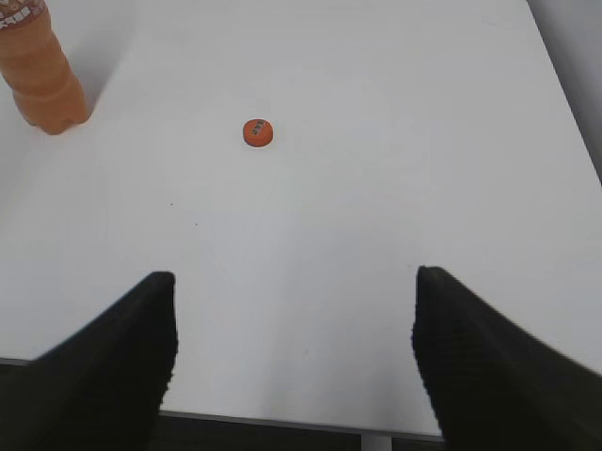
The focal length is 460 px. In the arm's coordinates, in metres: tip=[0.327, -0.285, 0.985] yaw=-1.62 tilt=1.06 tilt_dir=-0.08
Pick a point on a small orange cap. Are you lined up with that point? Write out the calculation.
Small orange cap: at (258, 129)
Where the gripper would land if lowered straight down: (275, 449)
Gap right in the picture ≈ -0.023 m
Gap up in the picture ≈ 0.278 m
Picture right, in the arm's axes = (cos(yaw), sin(yaw)) = (cos(-1.62), sin(-1.62)) = (-0.049, -0.999)
Picture up, in the arm's axes = (-sin(yaw), cos(yaw)) = (0.999, -0.049)
Move = gap right * picture right + gap up * picture up = -0.023 * (-0.049, -0.999) + 0.278 * (0.999, -0.049) = (0.279, 0.009) m
Target = tip + move = (0.327, -0.285) + (0.279, 0.009) = (0.606, -0.276) m
Length of the move = sqrt(0.279^2 + 0.009^2) = 0.279 m
Lined up (within 0.02 m)? 0.279 >= 0.02, so no
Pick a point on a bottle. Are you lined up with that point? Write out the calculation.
Bottle: at (34, 65)
Where the gripper would land if lowered straight down: (275, 449)
Gap right in the picture ≈ -0.217 m
Gap up in the picture ≈ 0.294 m
Picture right, in the arm's axes = (cos(yaw), sin(yaw)) = (cos(-1.62), sin(-1.62)) = (-0.049, -0.999)
Picture up, in the arm's axes = (-sin(yaw), cos(yaw)) = (0.999, -0.049)
Move = gap right * picture right + gap up * picture up = -0.217 * (-0.049, -0.999) + 0.294 * (0.999, -0.049) = (0.304, 0.202) m
Target = tip + move = (0.327, -0.285) + (0.304, 0.202) = (0.631, -0.083) m
Length of the move = sqrt(0.304^2 + 0.202^2) = 0.365 m
Lined up (within 0.02 m)? 0.365 >= 0.02, so no
